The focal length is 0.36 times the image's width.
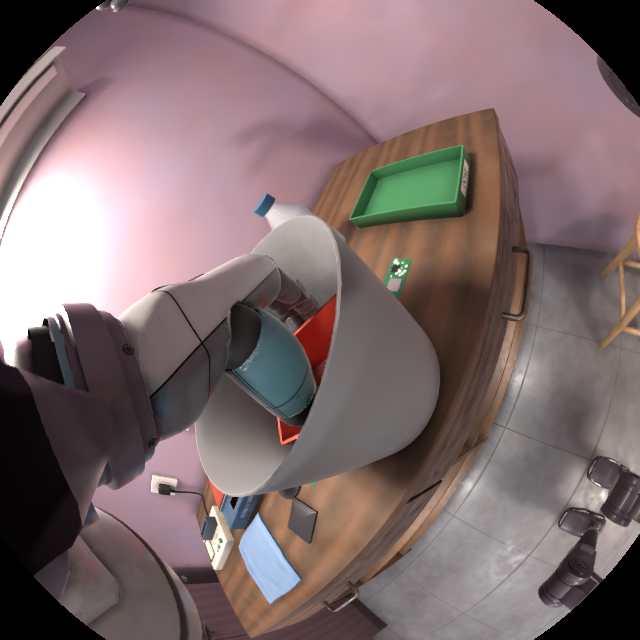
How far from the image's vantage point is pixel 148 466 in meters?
0.447

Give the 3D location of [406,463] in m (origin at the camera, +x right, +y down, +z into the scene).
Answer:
(0.087, 0.145, 0.192)

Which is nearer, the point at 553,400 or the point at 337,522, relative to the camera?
the point at 337,522

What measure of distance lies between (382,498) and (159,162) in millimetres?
727

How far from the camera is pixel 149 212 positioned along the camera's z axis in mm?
379

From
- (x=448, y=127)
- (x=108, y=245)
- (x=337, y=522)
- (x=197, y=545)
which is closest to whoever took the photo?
(x=337, y=522)

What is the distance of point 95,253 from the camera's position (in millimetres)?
323

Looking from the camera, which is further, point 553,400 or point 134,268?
point 553,400

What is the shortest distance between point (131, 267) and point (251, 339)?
0.498m

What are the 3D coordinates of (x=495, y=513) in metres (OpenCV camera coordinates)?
(0.671, 0.740, 0.475)

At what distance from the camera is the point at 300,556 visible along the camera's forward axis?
0.708 feet

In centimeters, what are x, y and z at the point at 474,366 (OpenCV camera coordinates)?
(15.4, 4.6, 19.3)

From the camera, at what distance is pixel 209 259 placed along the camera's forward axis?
1.593 ft

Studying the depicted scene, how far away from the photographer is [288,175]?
54.6 cm

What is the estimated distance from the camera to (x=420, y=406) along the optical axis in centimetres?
16.0

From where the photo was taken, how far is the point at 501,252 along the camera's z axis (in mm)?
204

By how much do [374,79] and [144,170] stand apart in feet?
2.261

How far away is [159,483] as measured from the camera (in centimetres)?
45.6

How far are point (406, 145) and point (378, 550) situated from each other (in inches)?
29.37

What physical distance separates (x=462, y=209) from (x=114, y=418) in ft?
1.119

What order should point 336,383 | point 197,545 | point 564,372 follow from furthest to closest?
point 197,545
point 564,372
point 336,383

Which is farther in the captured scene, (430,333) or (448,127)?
(448,127)

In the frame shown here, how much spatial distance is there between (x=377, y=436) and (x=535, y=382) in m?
0.927
